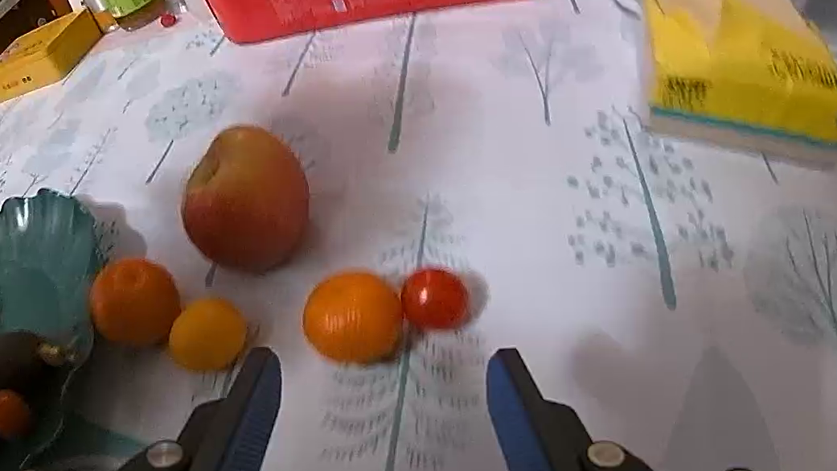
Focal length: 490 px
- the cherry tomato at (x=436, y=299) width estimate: 27 mm
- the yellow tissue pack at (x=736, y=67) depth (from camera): 194 mm
